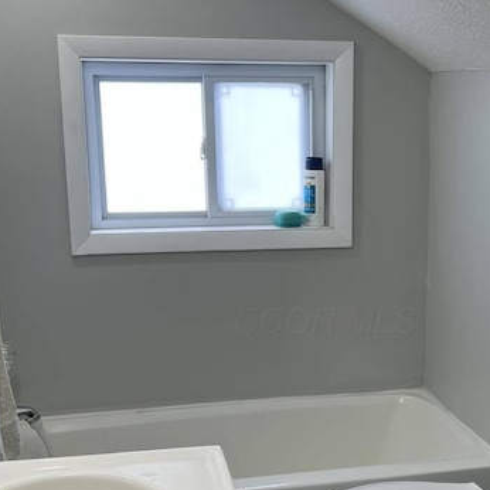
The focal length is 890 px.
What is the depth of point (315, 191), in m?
3.06
